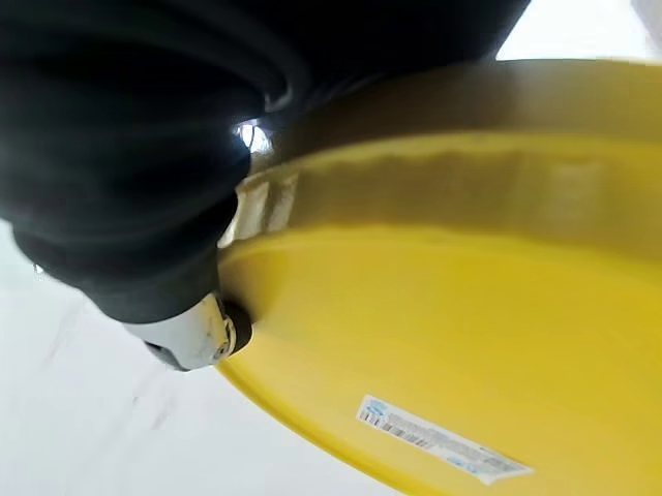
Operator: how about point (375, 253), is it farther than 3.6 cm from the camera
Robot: yes
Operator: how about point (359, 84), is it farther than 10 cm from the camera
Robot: no
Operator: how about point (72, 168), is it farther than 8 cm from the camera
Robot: no
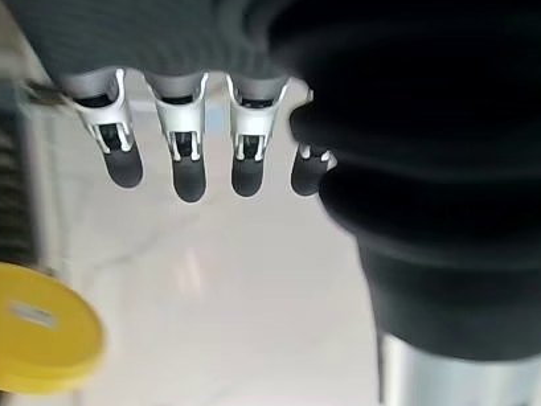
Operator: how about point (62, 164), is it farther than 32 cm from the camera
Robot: yes
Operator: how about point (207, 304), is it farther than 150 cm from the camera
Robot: no
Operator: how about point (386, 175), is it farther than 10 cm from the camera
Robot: no
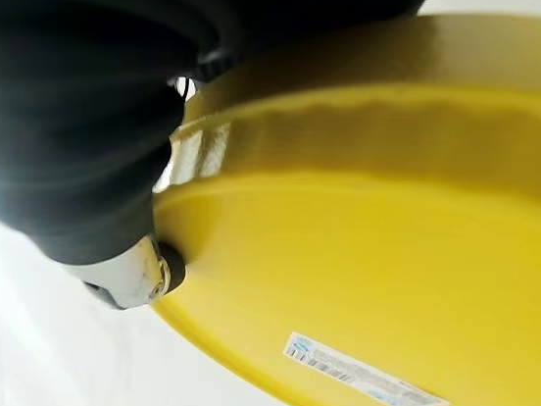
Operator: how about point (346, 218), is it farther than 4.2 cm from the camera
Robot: yes
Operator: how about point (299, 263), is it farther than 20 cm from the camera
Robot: no
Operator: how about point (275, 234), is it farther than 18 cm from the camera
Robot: no
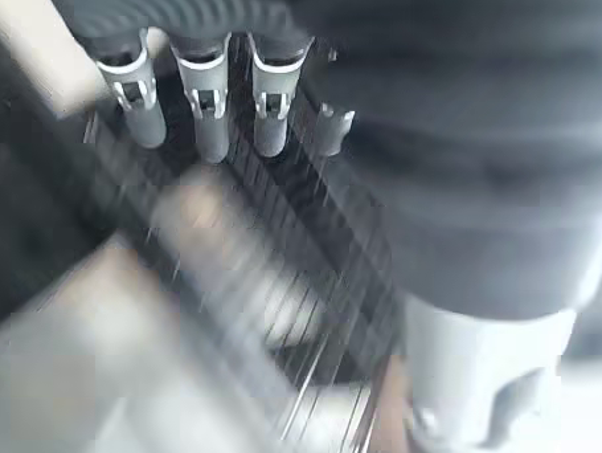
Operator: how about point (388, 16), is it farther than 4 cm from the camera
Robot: yes
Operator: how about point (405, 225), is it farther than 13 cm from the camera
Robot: no
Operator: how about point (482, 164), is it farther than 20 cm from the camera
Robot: no
